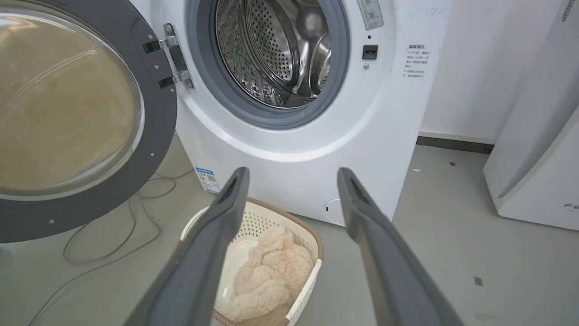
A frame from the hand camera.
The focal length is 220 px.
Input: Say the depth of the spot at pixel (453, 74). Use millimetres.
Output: Approximately 720 millimetres.
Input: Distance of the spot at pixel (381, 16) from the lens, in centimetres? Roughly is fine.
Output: Approximately 32 centimetres.
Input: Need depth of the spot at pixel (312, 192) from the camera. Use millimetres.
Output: Approximately 583 millimetres.
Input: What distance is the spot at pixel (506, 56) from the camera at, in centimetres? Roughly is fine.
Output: Approximately 64 centimetres.
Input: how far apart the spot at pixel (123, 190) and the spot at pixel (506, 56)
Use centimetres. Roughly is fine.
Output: Approximately 108 centimetres.
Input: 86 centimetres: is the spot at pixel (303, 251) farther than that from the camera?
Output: Nope.
